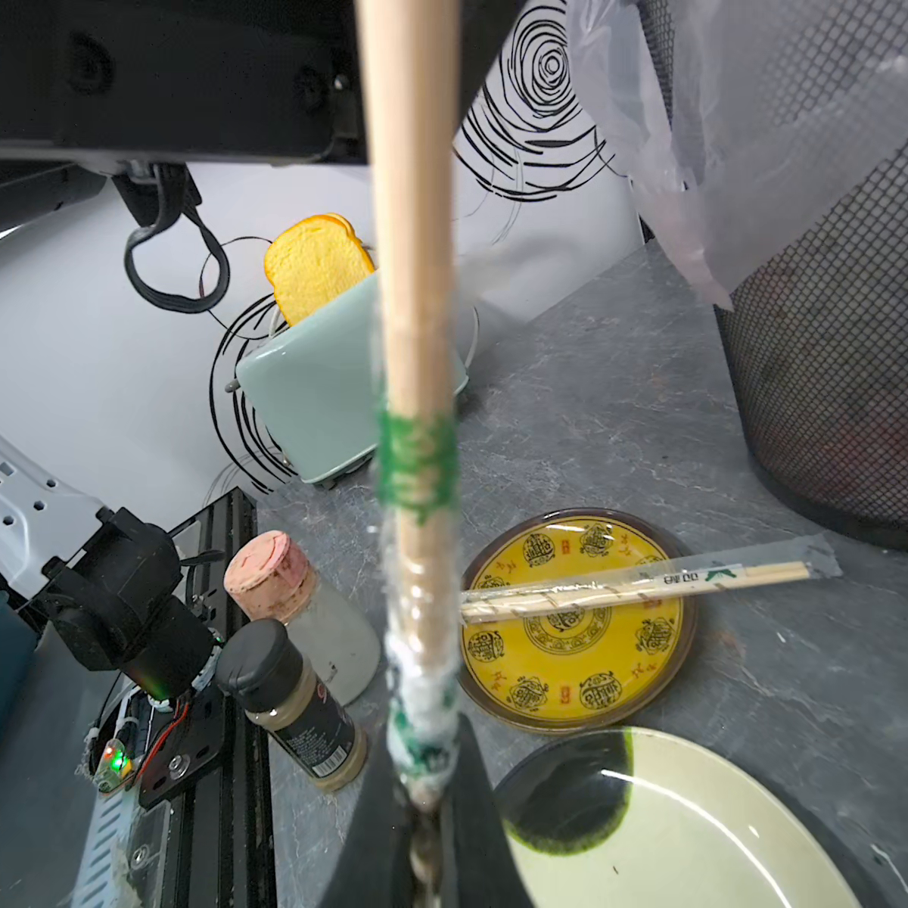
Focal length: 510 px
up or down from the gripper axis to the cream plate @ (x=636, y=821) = down
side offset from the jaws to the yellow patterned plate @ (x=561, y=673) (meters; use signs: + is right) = 0.08
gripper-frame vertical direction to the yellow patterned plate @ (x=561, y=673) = down
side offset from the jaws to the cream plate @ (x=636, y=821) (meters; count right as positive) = 0.09
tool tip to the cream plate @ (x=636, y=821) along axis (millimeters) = 69
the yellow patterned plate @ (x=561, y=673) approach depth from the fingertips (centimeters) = 14
